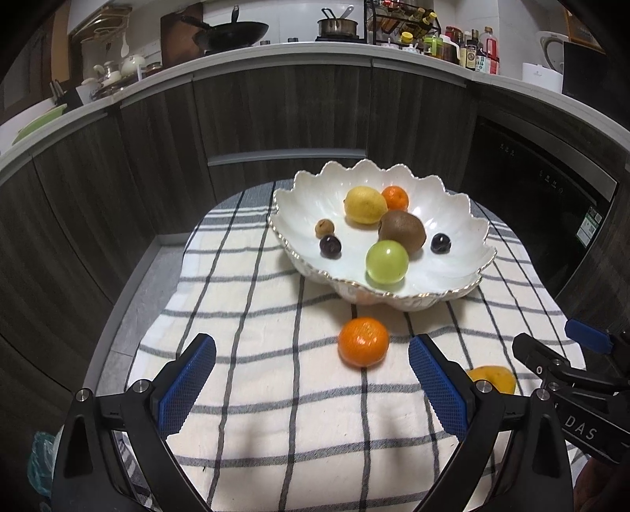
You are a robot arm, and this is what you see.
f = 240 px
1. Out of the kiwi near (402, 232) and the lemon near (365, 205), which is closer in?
the kiwi
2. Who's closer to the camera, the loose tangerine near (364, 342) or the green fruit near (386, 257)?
the loose tangerine
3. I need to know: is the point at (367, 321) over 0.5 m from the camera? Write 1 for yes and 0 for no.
0
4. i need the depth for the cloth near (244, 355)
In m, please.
around 0.22 m
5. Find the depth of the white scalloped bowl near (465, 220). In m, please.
around 0.30 m
